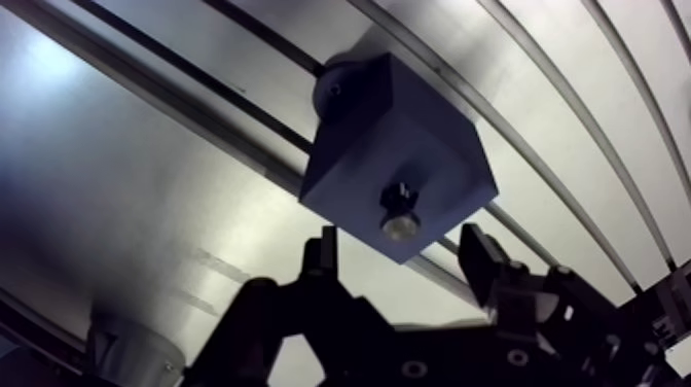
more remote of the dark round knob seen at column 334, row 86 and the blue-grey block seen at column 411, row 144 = dark round knob
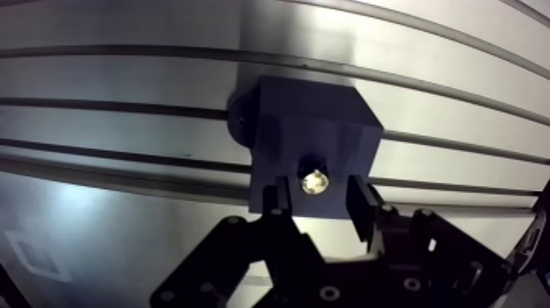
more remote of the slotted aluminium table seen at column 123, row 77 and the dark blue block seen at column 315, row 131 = slotted aluminium table
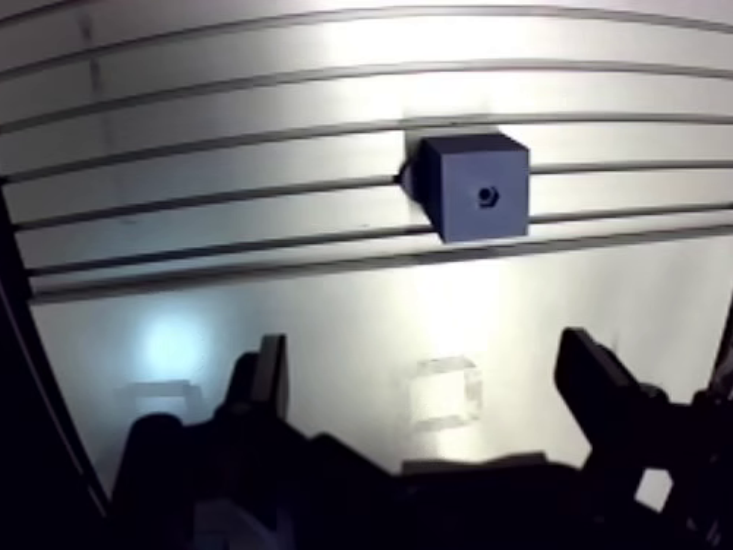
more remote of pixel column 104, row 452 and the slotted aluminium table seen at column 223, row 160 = pixel column 104, row 452
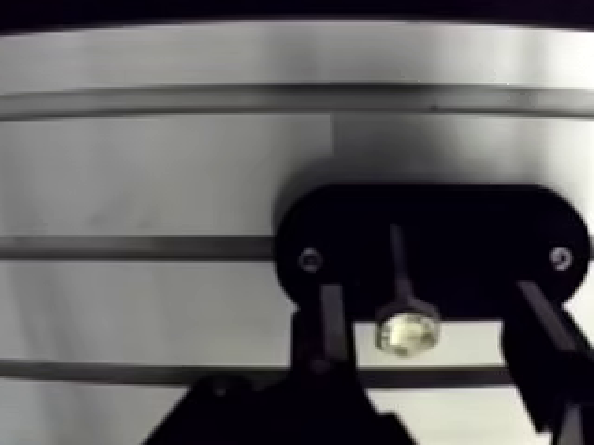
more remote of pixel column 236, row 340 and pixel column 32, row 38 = pixel column 236, row 340
